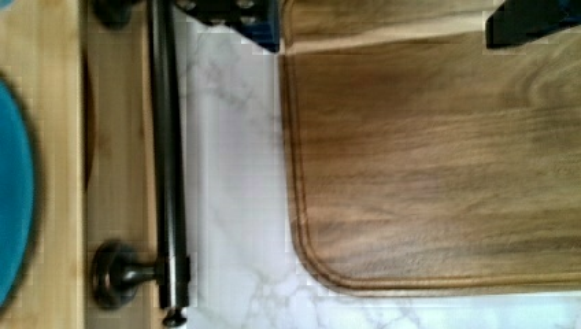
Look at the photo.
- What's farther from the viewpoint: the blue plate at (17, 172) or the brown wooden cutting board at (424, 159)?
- The brown wooden cutting board.
